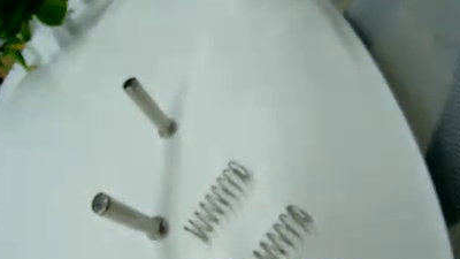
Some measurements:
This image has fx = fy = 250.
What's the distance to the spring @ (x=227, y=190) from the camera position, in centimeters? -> ~15 cm.
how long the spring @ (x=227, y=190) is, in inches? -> ~2 in.
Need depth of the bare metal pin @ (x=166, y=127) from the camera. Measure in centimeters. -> ~18 cm.
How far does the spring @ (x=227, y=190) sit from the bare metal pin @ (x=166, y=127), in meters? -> ~0.07 m.
